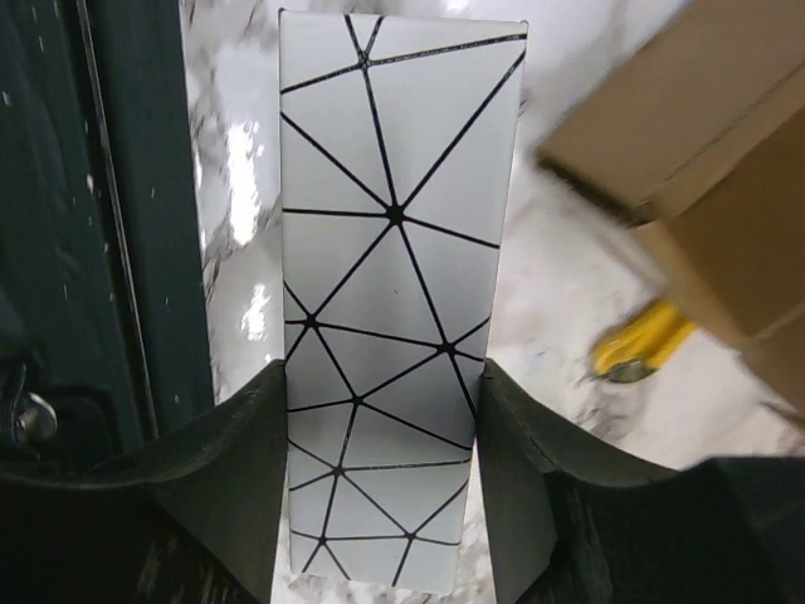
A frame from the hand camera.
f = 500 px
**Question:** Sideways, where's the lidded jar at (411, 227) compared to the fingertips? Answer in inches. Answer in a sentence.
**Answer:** I don't see the lidded jar anywhere in the frame.

**Question:** Estimate the distance from the fingertips to the white flat pack. Answer in inches. Answer in a sentence.
**Answer:** The white flat pack is 1.2 inches away.

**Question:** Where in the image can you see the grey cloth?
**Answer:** I don't see any grey cloth in this image.

